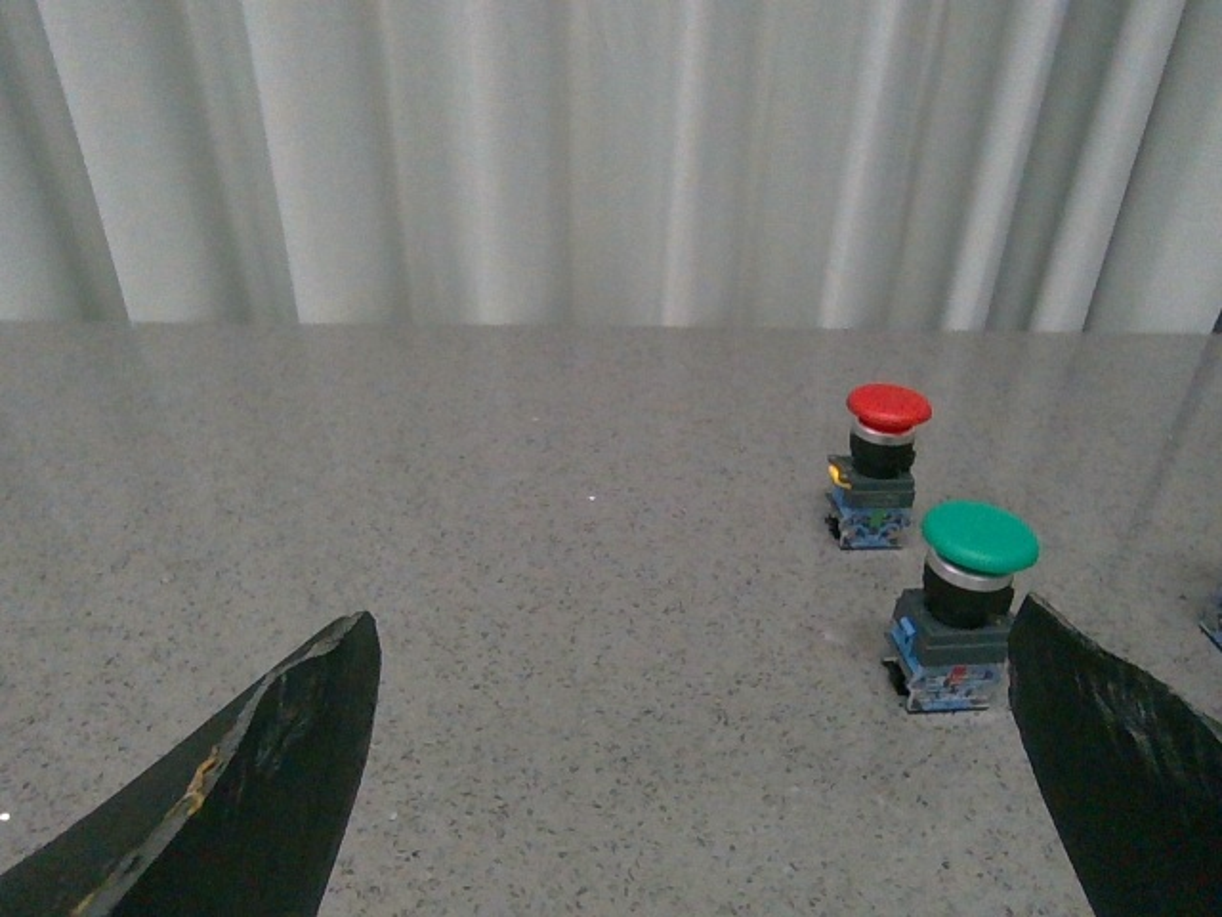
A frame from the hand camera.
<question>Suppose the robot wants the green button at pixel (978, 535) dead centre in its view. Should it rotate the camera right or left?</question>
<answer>Right</answer>
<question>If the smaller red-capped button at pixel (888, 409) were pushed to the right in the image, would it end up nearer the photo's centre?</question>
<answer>No</answer>
